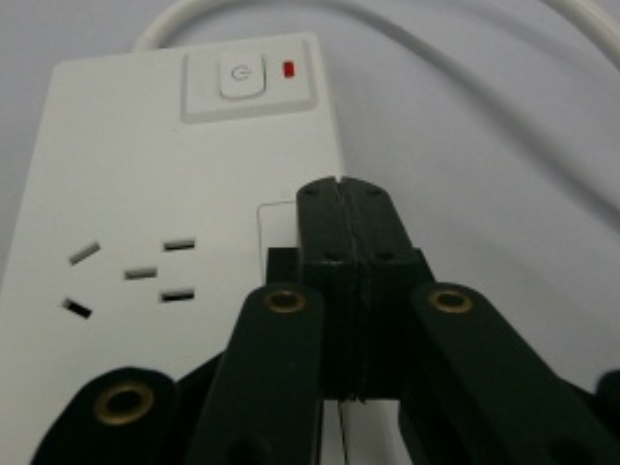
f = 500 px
Prompt: Jaw opening for the switch seen at <244, 65>?
Response: 0.013 m.

